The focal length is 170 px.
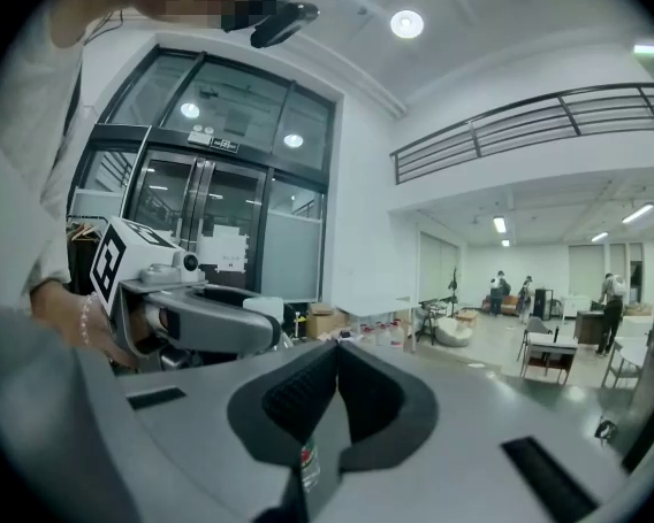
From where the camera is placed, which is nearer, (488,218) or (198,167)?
(198,167)

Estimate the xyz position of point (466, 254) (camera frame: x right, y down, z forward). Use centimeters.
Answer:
(531.7, -23.5, 543.6)

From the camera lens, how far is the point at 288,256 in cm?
240.7

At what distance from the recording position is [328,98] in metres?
2.662

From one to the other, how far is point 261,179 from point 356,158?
159.3cm

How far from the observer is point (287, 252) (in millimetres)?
2402

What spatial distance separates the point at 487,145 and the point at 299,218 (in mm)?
3005

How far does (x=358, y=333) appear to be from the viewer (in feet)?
6.218

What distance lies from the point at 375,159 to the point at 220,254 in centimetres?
300.1

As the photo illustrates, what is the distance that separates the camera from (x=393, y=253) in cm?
310.6

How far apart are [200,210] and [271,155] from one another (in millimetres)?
1182

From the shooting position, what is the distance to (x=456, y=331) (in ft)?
9.959

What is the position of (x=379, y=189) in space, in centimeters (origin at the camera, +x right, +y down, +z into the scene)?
(93.7, -131.6, 289.9)

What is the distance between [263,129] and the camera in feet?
7.038

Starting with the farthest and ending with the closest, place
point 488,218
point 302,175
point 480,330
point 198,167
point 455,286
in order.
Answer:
point 455,286 → point 480,330 → point 488,218 → point 302,175 → point 198,167

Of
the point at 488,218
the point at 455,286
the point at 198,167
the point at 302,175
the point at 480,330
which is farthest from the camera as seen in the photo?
the point at 455,286

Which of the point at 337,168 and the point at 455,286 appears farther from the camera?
the point at 455,286

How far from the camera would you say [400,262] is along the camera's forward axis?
10.587ft

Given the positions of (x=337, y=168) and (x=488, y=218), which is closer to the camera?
(x=337, y=168)

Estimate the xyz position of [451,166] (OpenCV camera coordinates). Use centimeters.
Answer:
(182.5, -141.6, 198.3)

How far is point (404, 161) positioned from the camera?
2.863 m

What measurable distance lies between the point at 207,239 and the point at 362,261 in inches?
84.58

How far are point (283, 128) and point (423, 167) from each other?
2425 millimetres
